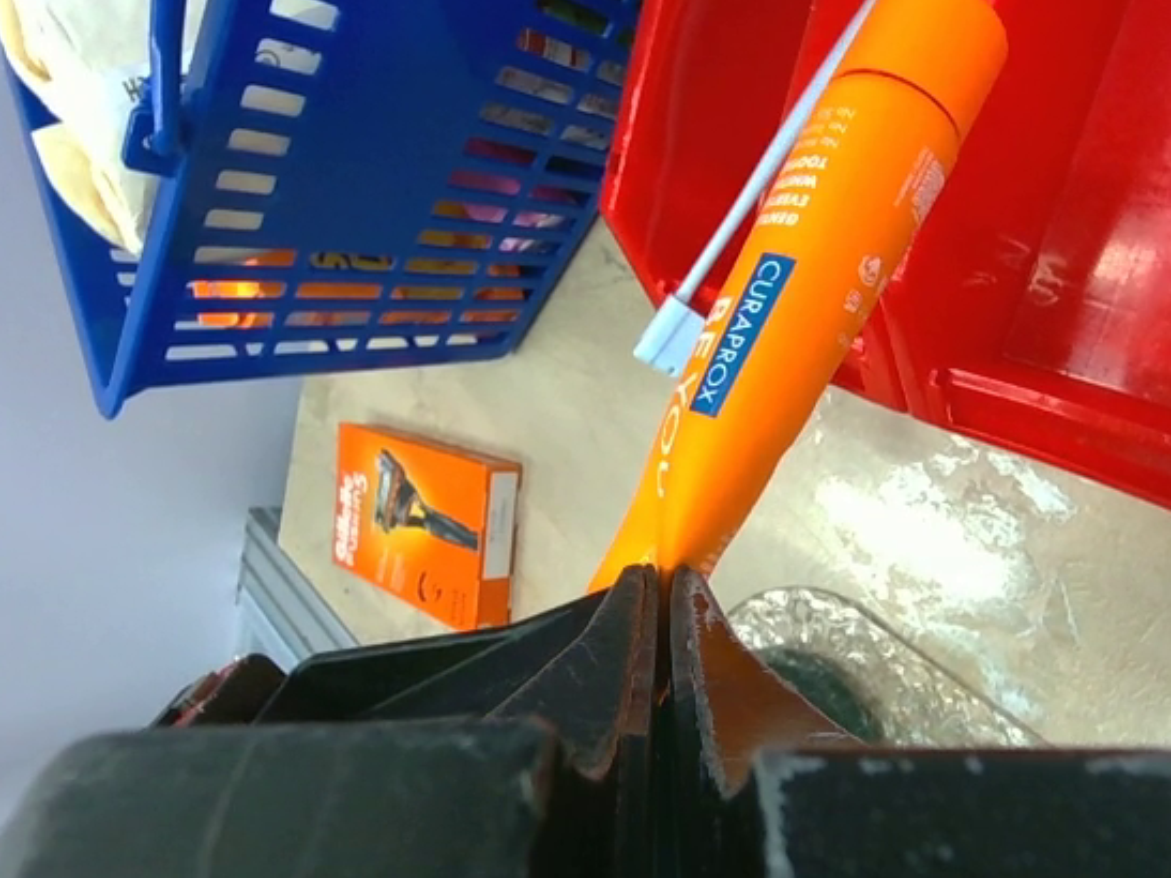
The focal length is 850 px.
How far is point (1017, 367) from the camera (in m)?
0.269
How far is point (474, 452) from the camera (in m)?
0.496
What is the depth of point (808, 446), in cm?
34.3
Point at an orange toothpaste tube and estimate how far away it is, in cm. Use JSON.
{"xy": [868, 165], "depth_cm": 14.7}
